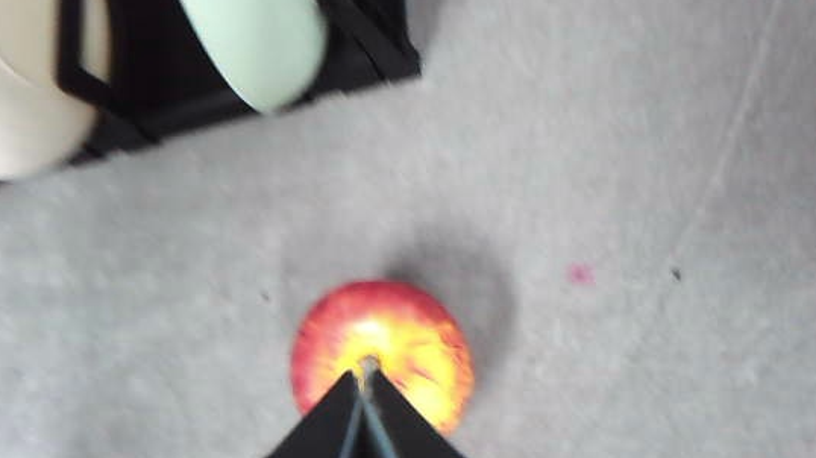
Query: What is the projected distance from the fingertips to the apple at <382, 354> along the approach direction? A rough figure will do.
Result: 12 centimeters from the fingertips.
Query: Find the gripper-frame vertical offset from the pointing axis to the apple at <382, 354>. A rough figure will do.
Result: The gripper should go 6 centimeters down.
